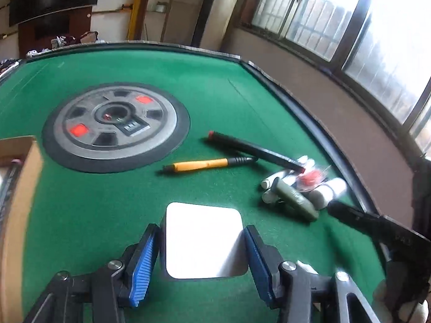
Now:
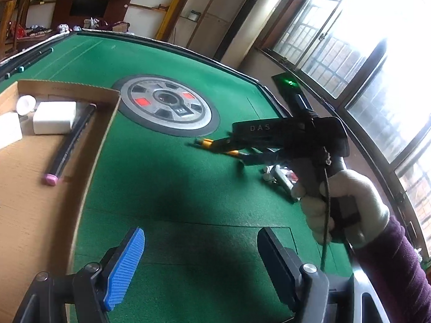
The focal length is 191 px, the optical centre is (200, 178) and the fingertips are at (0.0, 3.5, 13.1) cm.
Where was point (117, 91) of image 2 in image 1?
[31, 134]
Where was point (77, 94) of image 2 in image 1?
out of view
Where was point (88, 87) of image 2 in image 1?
[2, 142]
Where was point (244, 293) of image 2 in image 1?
out of view
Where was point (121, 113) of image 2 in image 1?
[51, 158]
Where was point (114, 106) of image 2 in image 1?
[26, 159]
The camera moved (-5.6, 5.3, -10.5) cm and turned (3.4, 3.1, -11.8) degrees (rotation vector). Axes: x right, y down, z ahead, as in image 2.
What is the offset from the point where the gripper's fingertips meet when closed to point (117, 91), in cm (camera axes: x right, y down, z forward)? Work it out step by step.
Match in image 1: (31, 134)
Lens distortion: too large to triangulate
Estimated depth ≈ 24.2 cm
Right of the camera ≈ -12.3 cm
Down from the camera ≈ -12.8 cm
Offset = (right, down, depth) − fingertips = (-12.3, -12.8, 24.2) − (0.0, 3.5, 13.1) = (-12.3, -16.3, 11.1) cm
Would the fingertips close on that exact spot? no
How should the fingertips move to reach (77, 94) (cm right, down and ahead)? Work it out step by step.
Match in image 1: out of view, so can't triangulate
Estimated depth ≈ 22.8 cm
Right of the camera ≈ -19.0 cm
Down from the camera ≈ -13.0 cm
Offset = (right, down, depth) − fingertips = (-19.0, -13.0, 22.8) − (0.0, 3.5, 13.1) = (-19.0, -16.5, 9.7) cm
Would the fingertips close on that exact spot? no
